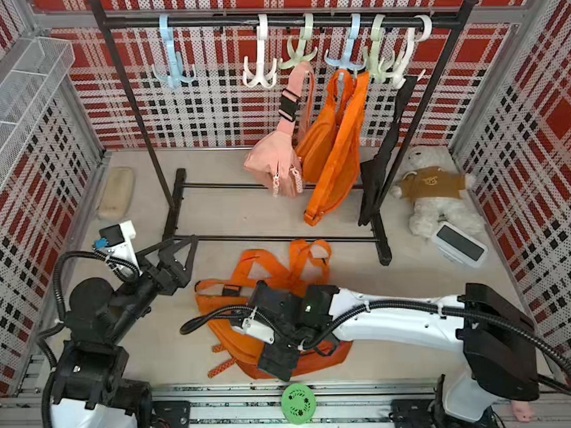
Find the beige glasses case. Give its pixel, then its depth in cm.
(118, 190), 108.9 cm
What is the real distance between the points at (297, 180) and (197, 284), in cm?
34.7
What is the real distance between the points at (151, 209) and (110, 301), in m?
0.58
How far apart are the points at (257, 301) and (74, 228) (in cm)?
73.5
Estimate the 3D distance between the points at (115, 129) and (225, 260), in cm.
58.4
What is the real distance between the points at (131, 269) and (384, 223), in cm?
70.2
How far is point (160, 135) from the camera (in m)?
1.25
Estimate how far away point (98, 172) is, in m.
1.23
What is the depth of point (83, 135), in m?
1.17
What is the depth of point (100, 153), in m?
1.25
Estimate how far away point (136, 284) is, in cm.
60.5
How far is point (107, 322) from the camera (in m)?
0.53
